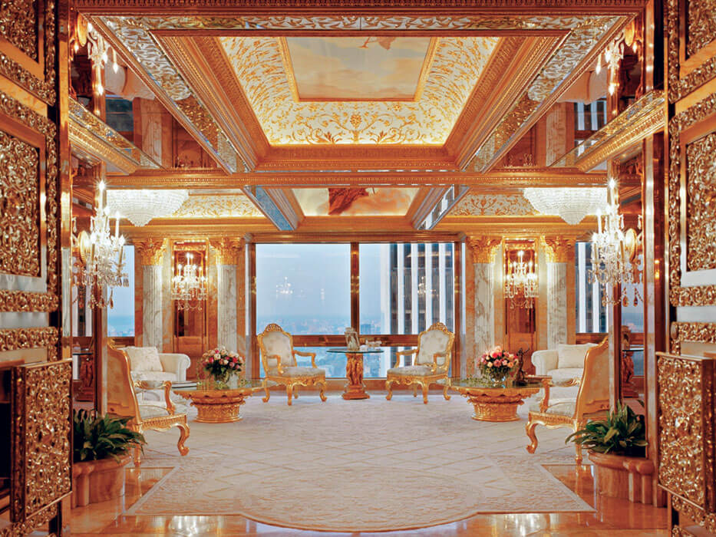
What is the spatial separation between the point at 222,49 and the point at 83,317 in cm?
293

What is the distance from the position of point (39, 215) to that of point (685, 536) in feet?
9.86

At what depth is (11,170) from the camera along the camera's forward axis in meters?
2.55

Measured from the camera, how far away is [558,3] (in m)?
3.16

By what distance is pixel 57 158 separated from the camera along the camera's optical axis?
2.92 m

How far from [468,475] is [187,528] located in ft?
8.66

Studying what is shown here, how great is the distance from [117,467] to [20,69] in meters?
3.66

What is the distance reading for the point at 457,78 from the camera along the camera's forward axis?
19.1 ft

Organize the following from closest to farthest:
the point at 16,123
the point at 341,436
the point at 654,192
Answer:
the point at 16,123, the point at 654,192, the point at 341,436

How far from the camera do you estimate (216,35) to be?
3581 mm

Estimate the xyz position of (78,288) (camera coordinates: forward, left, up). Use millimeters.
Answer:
(5412, 2238, -163)

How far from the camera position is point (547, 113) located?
5.79 metres

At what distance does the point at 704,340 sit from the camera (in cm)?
266

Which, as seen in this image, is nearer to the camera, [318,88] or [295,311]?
[318,88]

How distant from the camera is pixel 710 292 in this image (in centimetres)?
260

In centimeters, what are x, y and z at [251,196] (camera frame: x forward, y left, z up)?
(853, 135, 91)

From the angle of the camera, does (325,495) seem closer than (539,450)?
Yes

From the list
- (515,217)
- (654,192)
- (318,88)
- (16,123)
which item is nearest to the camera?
(16,123)

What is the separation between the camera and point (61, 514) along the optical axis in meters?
2.95

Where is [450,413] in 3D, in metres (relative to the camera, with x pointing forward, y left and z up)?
(10.03, -1.38, -2.17)

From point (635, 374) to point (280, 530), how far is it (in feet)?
9.98

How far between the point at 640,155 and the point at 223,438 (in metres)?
5.63

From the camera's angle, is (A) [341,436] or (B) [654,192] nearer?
(B) [654,192]
